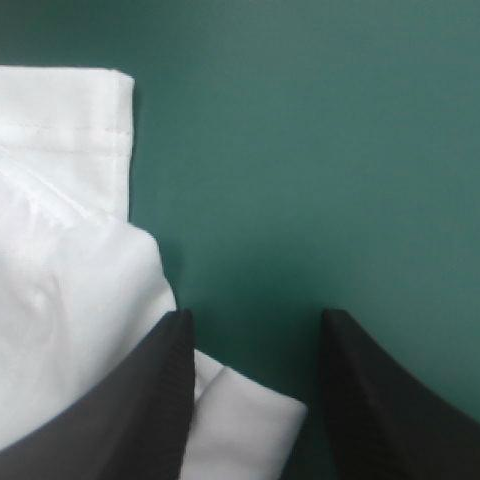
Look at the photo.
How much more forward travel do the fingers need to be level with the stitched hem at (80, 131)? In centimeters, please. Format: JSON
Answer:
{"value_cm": 4.3}
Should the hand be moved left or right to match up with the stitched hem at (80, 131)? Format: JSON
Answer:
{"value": "left"}
